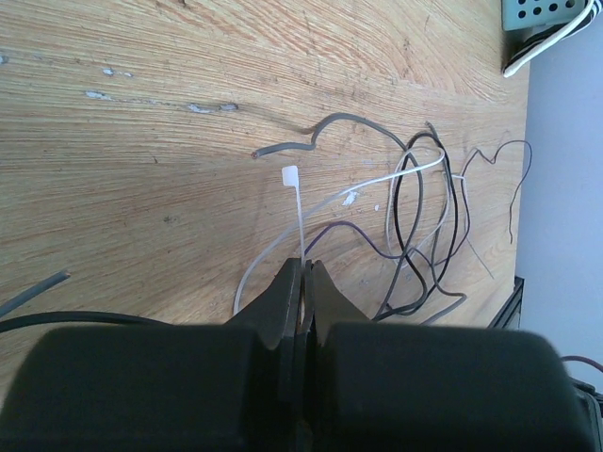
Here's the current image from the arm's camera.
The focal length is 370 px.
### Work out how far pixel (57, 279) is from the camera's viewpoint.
Around 11.5 cm

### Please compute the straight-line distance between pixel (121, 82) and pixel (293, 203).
Around 9.9 cm

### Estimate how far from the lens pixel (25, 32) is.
Around 10.3 cm

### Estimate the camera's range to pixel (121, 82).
Around 12.4 cm

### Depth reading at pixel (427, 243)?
Around 34.1 cm

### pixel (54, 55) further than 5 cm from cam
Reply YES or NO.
YES

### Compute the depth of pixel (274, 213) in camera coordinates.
Around 18.6 cm

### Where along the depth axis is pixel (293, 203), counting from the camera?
Around 19.6 cm

